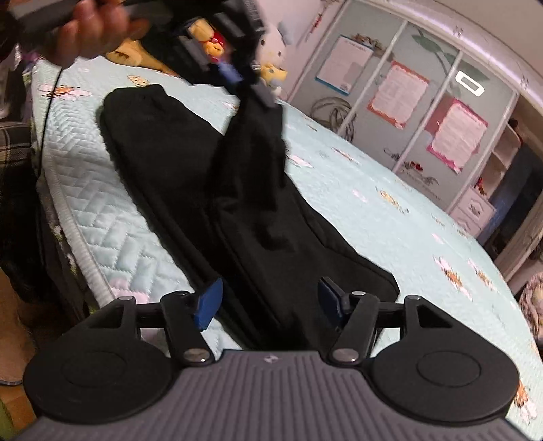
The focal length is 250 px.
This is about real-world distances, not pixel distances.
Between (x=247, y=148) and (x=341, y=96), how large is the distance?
257.9cm

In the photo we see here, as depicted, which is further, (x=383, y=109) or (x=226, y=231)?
(x=383, y=109)

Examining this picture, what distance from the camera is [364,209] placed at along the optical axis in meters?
0.523

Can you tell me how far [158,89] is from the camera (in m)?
0.392

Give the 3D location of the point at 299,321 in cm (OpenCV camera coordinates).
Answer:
(1.6, 6.5, 15.9)

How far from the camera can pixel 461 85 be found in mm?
1677

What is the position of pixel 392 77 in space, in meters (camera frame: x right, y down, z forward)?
(1.171, -1.447, 2.030)

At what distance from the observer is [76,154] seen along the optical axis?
0.215m

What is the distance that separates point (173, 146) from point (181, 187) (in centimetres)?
9.3

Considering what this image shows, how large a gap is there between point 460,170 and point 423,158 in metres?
0.407

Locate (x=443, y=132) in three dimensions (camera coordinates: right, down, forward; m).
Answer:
(1.604, -0.862, 1.911)

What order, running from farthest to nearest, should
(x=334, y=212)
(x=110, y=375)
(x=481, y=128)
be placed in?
(x=481, y=128), (x=334, y=212), (x=110, y=375)

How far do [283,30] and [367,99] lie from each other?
123.1 centimetres

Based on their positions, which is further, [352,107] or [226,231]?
[352,107]

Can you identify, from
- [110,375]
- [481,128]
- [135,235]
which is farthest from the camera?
[481,128]

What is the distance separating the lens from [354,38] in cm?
207.3

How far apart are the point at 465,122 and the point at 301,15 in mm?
1818

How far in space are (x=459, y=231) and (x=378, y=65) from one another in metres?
1.882

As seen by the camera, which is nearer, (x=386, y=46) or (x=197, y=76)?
(x=197, y=76)

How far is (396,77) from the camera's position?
6.602 ft

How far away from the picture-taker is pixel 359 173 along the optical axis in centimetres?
85.2

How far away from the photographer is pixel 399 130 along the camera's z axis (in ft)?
7.033

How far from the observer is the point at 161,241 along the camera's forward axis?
19.1 cm
